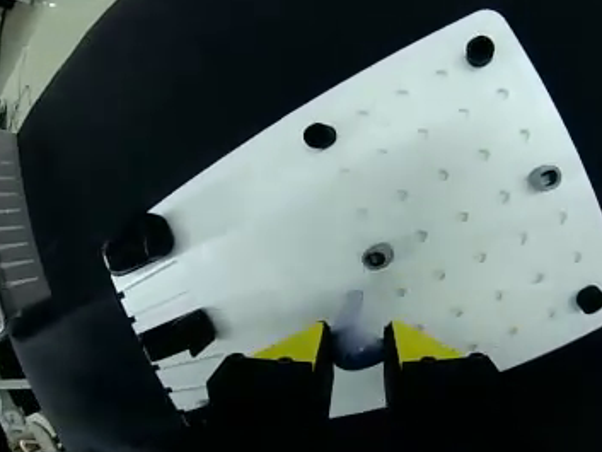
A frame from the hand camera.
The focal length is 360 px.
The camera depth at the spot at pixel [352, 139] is 6 in.
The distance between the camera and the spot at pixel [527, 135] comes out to 5 in.
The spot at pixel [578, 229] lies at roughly 5 in from the camera.
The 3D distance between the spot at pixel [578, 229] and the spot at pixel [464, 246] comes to 2 in.
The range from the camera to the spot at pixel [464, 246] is 6 in.
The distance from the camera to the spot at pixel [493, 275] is 6 in.
